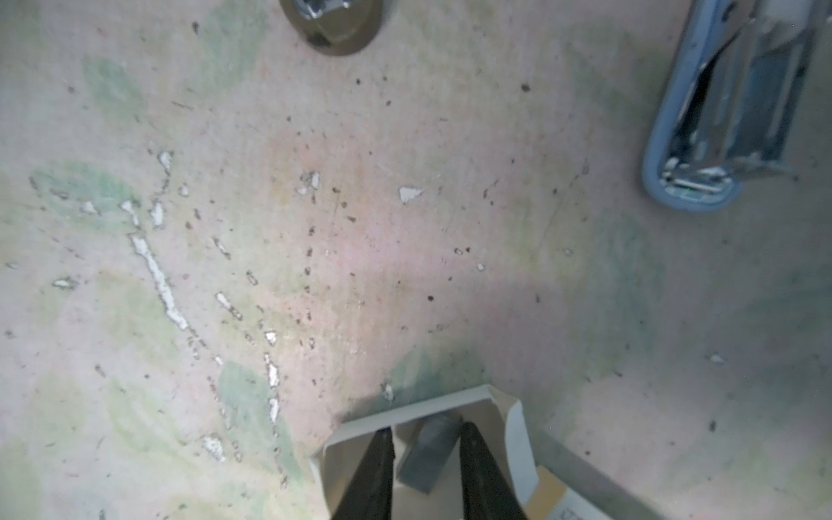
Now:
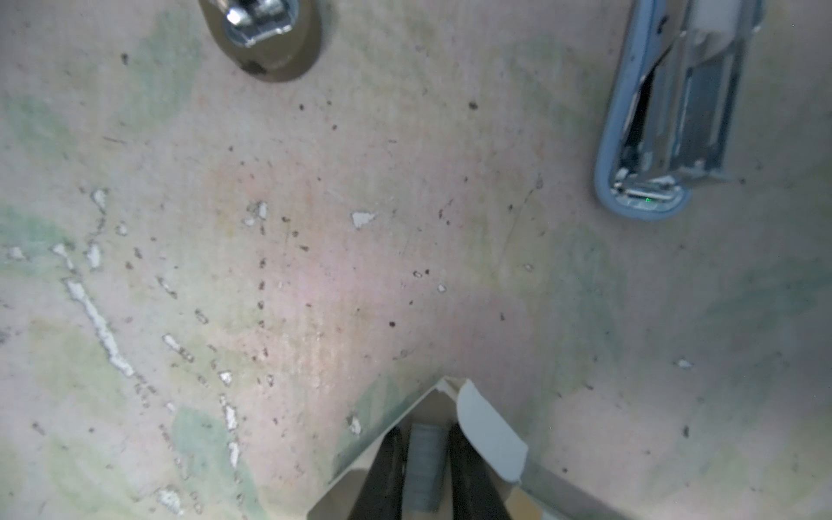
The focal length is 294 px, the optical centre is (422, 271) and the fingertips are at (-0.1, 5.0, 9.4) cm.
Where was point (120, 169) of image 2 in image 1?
[185, 133]
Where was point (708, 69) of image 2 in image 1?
[773, 60]
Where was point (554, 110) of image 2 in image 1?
[606, 96]
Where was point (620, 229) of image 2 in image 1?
[664, 220]
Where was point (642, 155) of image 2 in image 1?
[695, 145]
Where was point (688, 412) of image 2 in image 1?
[716, 408]
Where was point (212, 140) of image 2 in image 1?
[272, 109]
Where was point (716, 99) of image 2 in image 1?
[779, 91]
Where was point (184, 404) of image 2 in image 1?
[231, 359]
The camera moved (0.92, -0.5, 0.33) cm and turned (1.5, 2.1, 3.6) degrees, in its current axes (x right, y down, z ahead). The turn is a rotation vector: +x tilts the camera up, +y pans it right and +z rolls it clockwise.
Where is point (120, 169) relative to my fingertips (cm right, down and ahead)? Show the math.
In image 1: (185, 133)
Lens distortion: small
Corrected for the turn = (185, 133) rotated by (-1.5, -2.1, -3.6) degrees = (161, 154)
Disparity in x = 161 - 120 = 41 px
Pixels from centre = 161 - 422 = -261 px
Depth = (focal length * move right - pixels from centre * move ahead) / disparity = (294 * 0.92 - (-261) * 0.33) / 41 = (270.48 - (-86.13)) / 41 = 356.61 / 41 = 8.7 cm
Right of the camera = (x - centre x) * depth / focal length = (120 - 422) * 8.7 / 294 = -8.9 cm
Down from the camera = (y - centre y) * depth / focal length = (169 - 271) * 8.7 / 294 = -3.0 cm
From the fingertips = (right, down, depth) - fingertips = (-8.9, -3.0, 8.7) - (-0.1, 5.0, 9.4) = (-8.8, -8.0, -0.7) cm
Would closing now pinch that exact spot? no
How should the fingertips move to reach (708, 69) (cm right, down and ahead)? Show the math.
In image 1: (773, 60)
Lens distortion: small
Corrected for the turn = (773, 60) rotated by (-1.5, -2.1, -3.6) degrees = (729, 60)
Disparity in x = 729 - 708 = 21 px
Pixels from centre = 729 - 422 = 307 px
Depth = (focal length * move right - pixels from centre * move ahead) / disparity = (294 * 0.92 - 307 * 0.33) / 21 = (270.48 - 101.31) / 21 = 169.17 / 21 = 8.1 cm
Right of the camera ≈ 7.8 cm
Down from the camera ≈ -5.2 cm
From the fingertips = (right, down, depth) - fingertips = (7.8, -5.2, 8.1) - (-0.1, 5.0, 9.4) = (7.9, -10.2, -1.3) cm
Would closing now pinch that exact spot? no
